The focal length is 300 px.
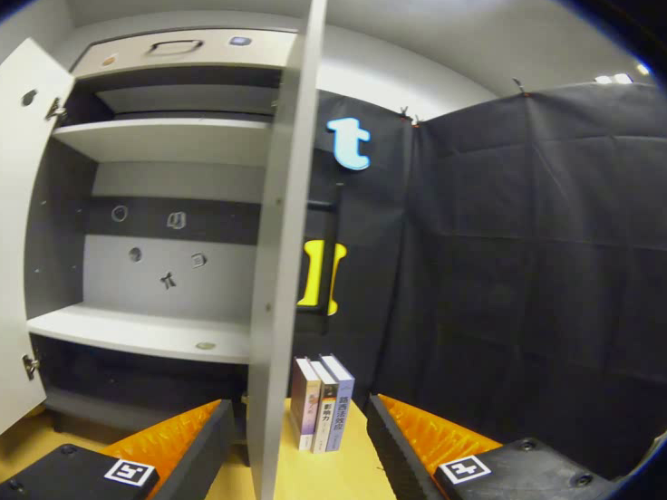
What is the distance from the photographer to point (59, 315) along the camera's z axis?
1.305ft

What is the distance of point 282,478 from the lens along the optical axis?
44.0cm

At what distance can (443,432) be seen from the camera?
0.092 meters

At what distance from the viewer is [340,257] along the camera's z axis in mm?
1161

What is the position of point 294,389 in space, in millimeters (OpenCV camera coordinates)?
(-90, 406, 663)

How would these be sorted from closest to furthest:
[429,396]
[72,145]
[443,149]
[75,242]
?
[72,145], [75,242], [429,396], [443,149]

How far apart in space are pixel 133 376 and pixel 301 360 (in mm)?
475

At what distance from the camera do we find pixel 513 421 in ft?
2.148

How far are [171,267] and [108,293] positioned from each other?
20.3 cm

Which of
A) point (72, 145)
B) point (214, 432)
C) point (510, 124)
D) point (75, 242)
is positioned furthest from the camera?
point (510, 124)

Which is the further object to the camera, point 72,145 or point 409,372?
point 409,372

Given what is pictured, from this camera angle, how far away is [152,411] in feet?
1.514

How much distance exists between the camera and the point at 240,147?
0.548 meters

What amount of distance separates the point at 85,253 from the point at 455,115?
1.521m

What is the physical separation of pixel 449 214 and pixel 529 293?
483mm

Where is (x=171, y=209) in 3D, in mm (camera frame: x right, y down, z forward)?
(-391, -121, 625)

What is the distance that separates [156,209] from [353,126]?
0.942 metres

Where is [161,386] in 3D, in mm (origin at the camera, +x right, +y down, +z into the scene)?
(-438, 400, 575)

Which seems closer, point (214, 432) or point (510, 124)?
point (214, 432)

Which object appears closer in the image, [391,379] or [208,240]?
[208,240]

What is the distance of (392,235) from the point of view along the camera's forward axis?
4.133 ft

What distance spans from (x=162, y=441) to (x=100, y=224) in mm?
733

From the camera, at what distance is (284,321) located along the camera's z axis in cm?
20.6
